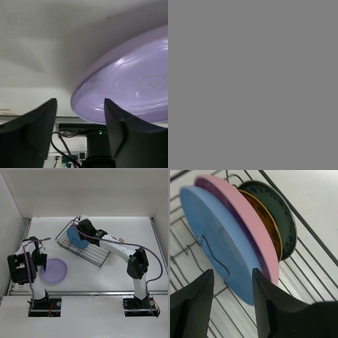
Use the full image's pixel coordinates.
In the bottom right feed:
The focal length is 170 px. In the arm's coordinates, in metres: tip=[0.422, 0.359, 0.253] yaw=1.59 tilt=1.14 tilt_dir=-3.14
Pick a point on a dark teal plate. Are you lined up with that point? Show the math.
Dark teal plate: at (277, 209)
Where the gripper would land if it went straight down: (233, 286)
Error right in the image ≈ 0.063 m
Error up in the image ≈ 0.098 m
Image right, in the arm's axes = (cos(yaw), sin(yaw)) = (cos(1.59), sin(1.59)) = (-0.019, 1.000)
Image up, in the arm's axes = (-sin(yaw), cos(yaw)) = (-1.000, -0.019)
Move = error right * image right + error up * image up = 0.063 * (-0.019, 1.000) + 0.098 * (-1.000, -0.019) = (-0.099, 0.061) m
Goal = tip + move = (0.422, 0.359) + (-0.099, 0.061) = (0.323, 0.420) m
Distance to move = sqrt((-0.099)^2 + 0.061^2) = 0.116 m
Lined up (within 0.02 m)? 0.116 >= 0.02, so no
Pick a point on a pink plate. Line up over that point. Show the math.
Pink plate: at (249, 227)
Where the gripper would land if it went straight down: (233, 286)
Error right in the image ≈ 0.015 m
Error up in the image ≈ 0.041 m
Image right, in the arm's axes = (cos(yaw), sin(yaw)) = (cos(1.59), sin(1.59)) = (-0.019, 1.000)
Image up, in the arm's axes = (-sin(yaw), cos(yaw)) = (-1.000, -0.019)
Move = error right * image right + error up * image up = 0.015 * (-0.019, 1.000) + 0.041 * (-1.000, -0.019) = (-0.041, 0.014) m
Goal = tip + move = (0.422, 0.359) + (-0.041, 0.014) = (0.381, 0.373) m
Distance to move = sqrt((-0.041)^2 + 0.014^2) = 0.043 m
Lined up before moving (within 0.02 m)? 0.043 >= 0.02, so no
